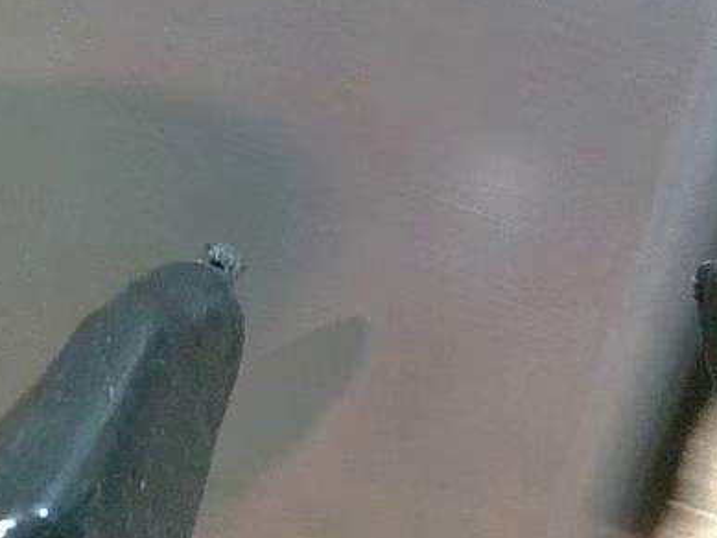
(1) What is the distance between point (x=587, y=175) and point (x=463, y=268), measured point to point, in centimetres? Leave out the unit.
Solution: 3.6
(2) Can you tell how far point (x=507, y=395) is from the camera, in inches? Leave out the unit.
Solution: 7.8
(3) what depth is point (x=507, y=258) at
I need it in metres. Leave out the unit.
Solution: 0.174
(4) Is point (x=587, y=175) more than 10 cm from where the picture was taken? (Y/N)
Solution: Y
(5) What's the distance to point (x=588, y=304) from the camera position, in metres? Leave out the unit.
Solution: 0.180
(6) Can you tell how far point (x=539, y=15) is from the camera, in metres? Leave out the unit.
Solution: 0.143
